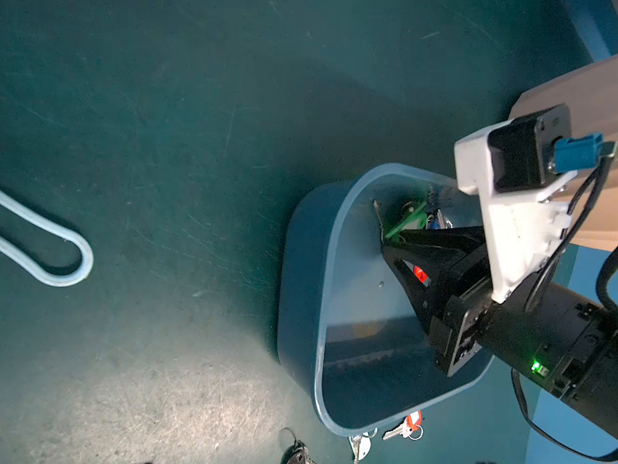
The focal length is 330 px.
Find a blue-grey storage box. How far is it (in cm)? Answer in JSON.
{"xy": [355, 352], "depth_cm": 29.7}
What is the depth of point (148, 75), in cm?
16.5
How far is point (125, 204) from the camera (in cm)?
17.0
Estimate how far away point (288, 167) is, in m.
0.22
